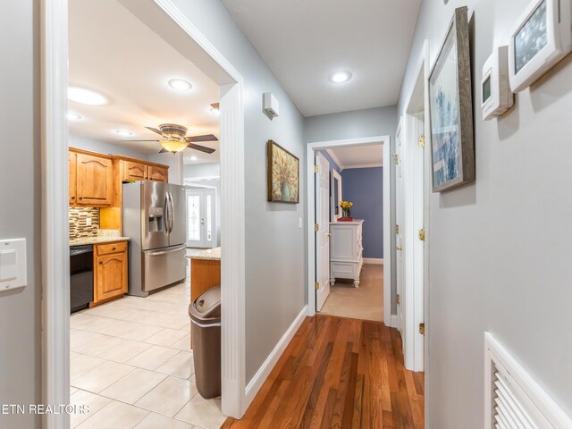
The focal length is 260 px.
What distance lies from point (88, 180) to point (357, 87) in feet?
13.2

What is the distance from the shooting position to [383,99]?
2.73 metres

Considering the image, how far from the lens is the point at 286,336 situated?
8.11 feet

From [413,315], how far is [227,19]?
2440 mm

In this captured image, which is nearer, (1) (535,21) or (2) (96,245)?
(1) (535,21)

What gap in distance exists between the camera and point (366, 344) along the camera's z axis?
2498 mm

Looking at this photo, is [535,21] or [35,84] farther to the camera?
[35,84]

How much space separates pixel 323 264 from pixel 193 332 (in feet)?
6.59

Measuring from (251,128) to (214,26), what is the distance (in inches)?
23.9

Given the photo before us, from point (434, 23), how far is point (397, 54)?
847 millimetres

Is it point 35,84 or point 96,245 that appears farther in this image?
point 96,245

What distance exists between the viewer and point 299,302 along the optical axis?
298 cm

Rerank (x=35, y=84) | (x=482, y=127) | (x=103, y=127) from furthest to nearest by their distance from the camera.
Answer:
(x=103, y=127), (x=482, y=127), (x=35, y=84)

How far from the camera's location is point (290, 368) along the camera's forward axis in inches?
84.1

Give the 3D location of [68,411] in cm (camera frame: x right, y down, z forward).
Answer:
(-57, 52, 69)

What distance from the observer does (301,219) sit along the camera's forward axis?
304 cm

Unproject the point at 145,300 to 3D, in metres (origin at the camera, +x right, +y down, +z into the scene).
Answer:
(-2.12, 1.30, 3.92)

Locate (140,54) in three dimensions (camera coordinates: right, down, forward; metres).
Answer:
(-1.15, -1.27, 2.06)

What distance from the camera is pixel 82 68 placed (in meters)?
2.23

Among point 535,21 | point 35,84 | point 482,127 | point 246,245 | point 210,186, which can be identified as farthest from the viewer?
point 210,186

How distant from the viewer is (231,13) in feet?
5.17

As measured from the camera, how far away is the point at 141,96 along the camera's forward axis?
2783 millimetres

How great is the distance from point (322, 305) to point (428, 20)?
3.07m
